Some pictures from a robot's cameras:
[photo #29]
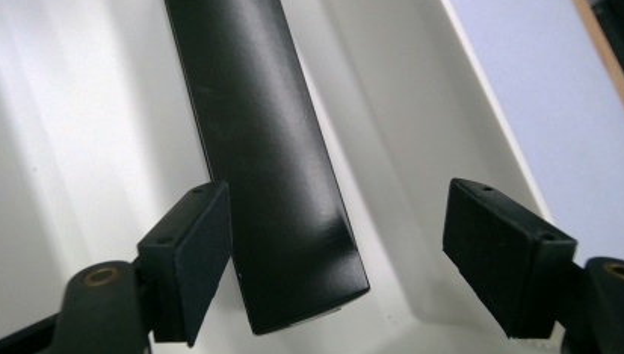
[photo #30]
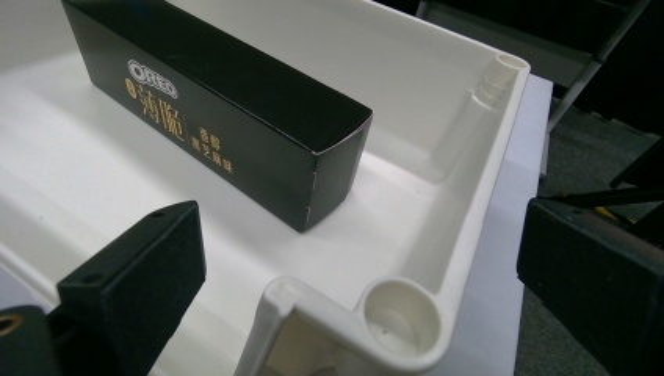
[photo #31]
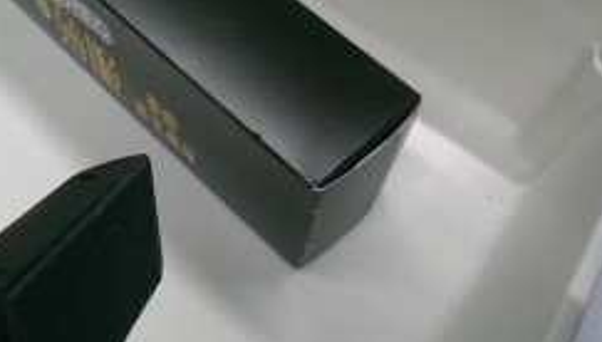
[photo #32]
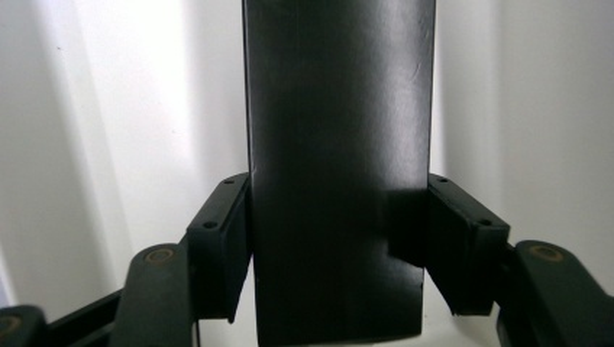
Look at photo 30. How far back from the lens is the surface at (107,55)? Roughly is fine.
20 centimeters.
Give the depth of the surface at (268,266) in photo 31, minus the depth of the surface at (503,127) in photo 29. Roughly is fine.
5 centimeters.
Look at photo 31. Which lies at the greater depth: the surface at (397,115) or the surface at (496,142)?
The surface at (496,142).
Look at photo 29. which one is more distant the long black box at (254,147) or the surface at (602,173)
The surface at (602,173).
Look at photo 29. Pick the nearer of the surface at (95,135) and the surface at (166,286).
The surface at (166,286).
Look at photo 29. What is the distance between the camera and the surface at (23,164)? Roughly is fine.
15 centimeters.
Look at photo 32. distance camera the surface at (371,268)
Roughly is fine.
8 centimeters.
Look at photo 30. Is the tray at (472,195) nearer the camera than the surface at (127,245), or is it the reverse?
The surface at (127,245).
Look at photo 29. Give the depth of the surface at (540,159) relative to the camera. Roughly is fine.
26 centimeters.
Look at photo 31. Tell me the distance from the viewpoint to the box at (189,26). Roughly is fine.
16 centimeters.
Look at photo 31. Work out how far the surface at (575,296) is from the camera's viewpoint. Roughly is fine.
10 centimeters.
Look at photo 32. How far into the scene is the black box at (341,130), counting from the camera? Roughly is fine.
8 centimeters.
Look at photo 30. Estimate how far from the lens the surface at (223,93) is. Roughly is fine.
15 centimeters.
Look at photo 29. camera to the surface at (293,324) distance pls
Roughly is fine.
12 centimeters.
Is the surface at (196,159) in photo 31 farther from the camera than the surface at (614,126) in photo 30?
Nope.
